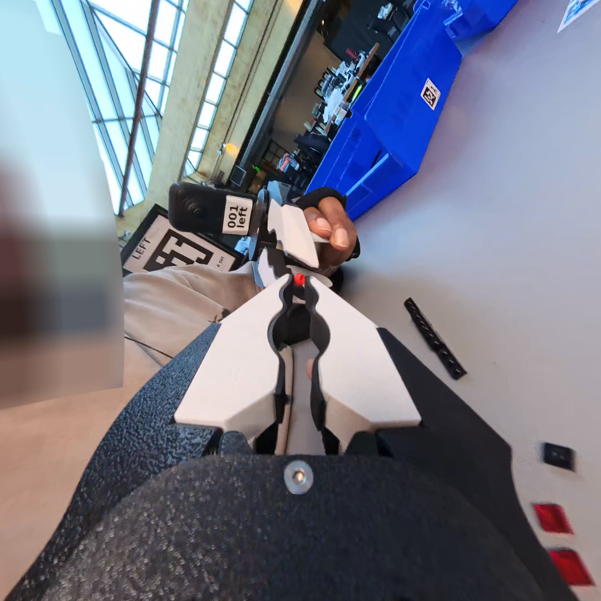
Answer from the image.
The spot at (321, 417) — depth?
77 millimetres
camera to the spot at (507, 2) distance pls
343 millimetres
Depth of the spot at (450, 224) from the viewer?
232 millimetres
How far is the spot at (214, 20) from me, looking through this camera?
4031 millimetres
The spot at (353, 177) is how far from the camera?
537 millimetres
